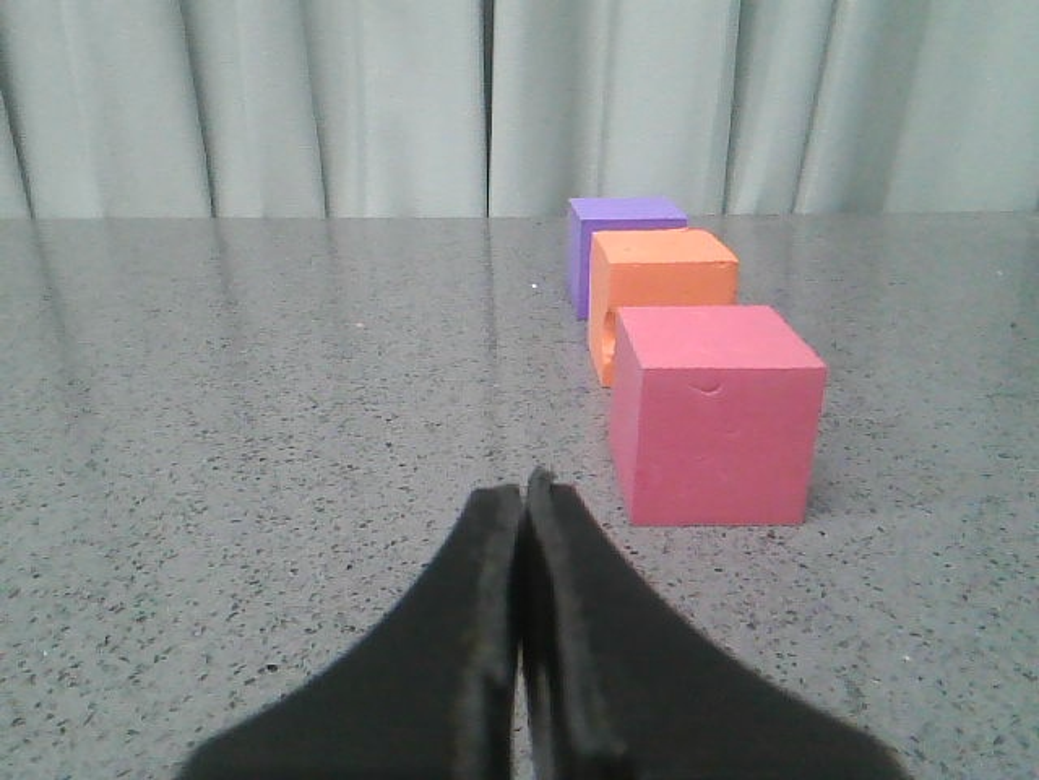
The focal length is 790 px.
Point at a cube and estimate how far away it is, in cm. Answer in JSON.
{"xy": [719, 385], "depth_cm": 25.4}
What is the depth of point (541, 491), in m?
0.116
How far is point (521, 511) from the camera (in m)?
0.113
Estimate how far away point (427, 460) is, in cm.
31.6
